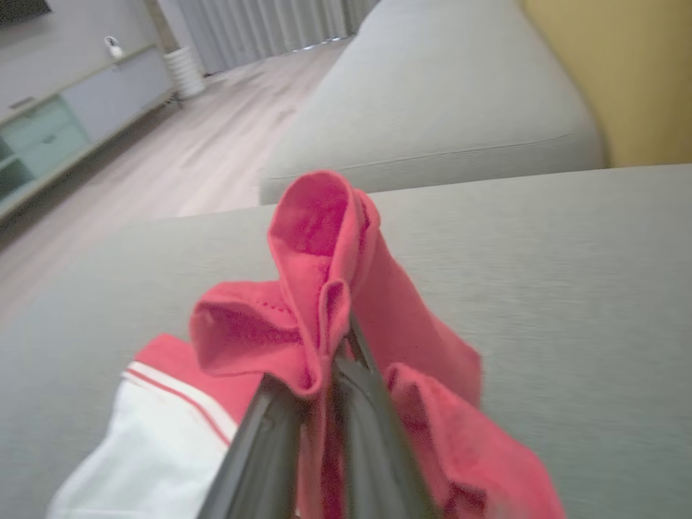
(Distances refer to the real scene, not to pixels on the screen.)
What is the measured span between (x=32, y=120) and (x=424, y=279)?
95.48 inches

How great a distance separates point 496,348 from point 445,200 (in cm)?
19.3

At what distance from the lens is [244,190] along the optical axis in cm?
142.3

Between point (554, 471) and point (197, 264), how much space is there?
14.64 inches

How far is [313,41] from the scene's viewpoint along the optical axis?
3401 mm

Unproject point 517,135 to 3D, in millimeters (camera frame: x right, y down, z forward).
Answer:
(240, -173, 529)

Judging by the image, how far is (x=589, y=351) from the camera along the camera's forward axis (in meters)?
0.214

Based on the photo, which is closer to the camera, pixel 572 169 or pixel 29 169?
pixel 572 169

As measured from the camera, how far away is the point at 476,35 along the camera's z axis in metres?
0.893

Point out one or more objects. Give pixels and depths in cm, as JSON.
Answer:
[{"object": "low cabinet", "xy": [22, 143], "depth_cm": 173.9}]

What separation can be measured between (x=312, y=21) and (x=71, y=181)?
2.447 meters

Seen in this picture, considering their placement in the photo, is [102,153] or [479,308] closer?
[479,308]

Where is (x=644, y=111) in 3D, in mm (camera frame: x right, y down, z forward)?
(360, -178, 456)

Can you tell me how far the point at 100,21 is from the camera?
8.403ft

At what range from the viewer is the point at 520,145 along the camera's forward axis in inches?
20.66

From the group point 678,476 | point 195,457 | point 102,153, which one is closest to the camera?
point 678,476

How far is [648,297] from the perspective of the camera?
9.17 inches

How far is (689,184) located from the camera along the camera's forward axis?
12.60 inches
